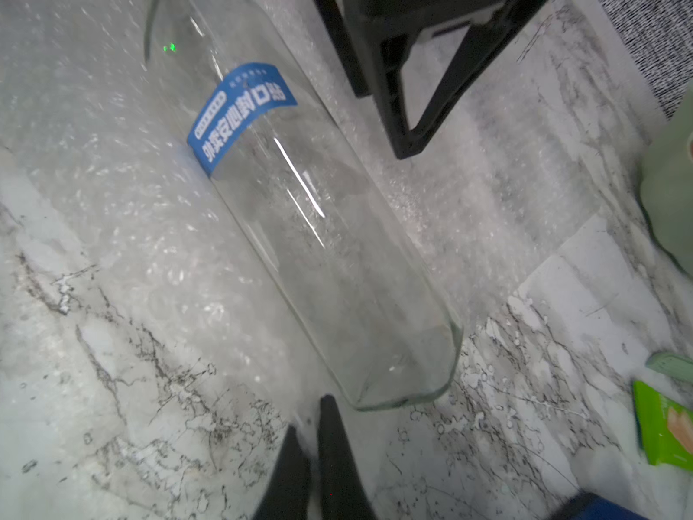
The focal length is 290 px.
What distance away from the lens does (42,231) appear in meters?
0.122

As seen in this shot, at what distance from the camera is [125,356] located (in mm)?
128

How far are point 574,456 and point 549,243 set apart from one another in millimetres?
150

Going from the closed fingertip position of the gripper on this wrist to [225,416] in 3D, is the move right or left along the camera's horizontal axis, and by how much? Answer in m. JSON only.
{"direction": "left", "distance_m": 0.050}

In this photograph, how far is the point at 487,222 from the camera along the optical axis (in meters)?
0.249

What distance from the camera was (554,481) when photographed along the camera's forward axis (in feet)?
0.721

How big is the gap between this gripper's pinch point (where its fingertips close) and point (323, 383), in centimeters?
7.2

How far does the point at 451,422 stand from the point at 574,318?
0.149 m

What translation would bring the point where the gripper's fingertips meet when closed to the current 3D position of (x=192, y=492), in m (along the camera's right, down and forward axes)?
(-0.060, 0.052, 0.034)

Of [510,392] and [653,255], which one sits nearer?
[510,392]

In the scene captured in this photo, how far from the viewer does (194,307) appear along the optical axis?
144 mm

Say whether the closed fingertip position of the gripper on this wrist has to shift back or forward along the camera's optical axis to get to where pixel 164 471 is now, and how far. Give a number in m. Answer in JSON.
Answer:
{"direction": "forward", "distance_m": 0.031}

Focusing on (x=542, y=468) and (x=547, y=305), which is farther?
(x=547, y=305)

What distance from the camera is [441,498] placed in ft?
0.599

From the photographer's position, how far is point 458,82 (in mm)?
131

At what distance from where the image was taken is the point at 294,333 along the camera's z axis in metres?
0.164

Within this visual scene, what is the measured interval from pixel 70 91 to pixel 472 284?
0.906 ft

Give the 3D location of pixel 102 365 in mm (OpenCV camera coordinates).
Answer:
(-113, 46, 123)

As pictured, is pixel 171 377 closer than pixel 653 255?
Yes

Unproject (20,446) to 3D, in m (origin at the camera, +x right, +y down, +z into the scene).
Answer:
(-0.135, 0.072, 0.106)

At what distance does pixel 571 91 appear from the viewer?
34.4 centimetres

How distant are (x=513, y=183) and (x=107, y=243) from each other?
0.996ft

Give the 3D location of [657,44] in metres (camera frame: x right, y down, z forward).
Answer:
(0.385, -0.252, 0.409)

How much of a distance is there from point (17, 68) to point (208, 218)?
0.121 metres

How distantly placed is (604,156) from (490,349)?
26.2 cm

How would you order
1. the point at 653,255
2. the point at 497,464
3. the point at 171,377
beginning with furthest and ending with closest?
the point at 653,255 → the point at 497,464 → the point at 171,377

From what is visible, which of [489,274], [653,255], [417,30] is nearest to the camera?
[417,30]
